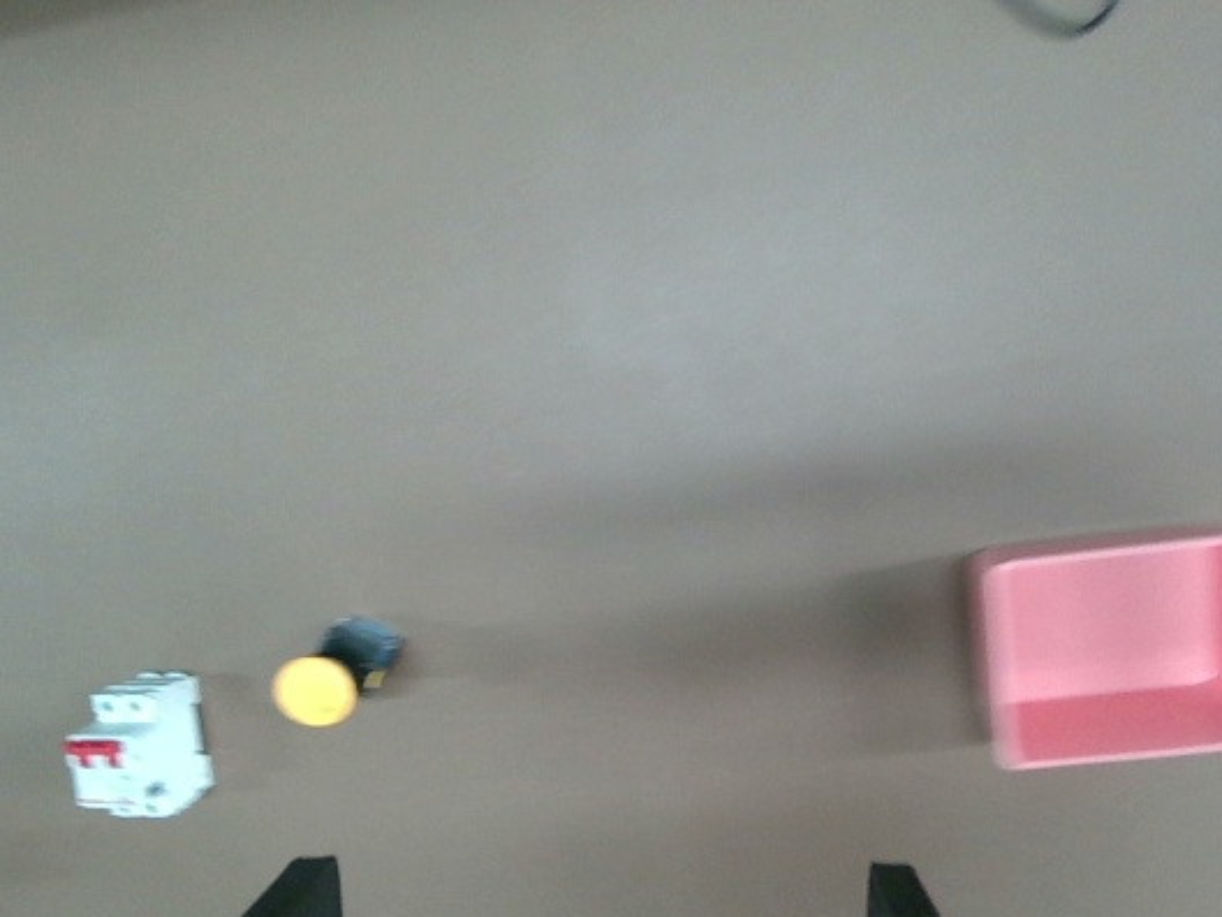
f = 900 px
the yellow button measured width = 1.8 inches
